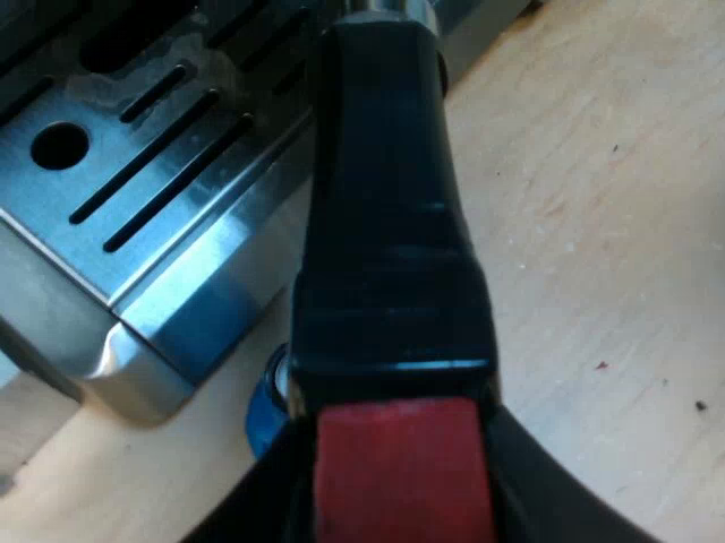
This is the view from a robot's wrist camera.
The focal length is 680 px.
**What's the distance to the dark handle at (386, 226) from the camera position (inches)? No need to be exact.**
I'd say 4 inches.

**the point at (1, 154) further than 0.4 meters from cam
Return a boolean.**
False

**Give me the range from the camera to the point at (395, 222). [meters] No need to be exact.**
Estimated at 0.09 meters.

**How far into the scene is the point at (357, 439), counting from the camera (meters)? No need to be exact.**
The depth is 0.08 meters.

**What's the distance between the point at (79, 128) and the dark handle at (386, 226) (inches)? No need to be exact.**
Approximately 7 inches.

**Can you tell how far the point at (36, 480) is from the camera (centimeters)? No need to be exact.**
Estimated at 25 centimeters.

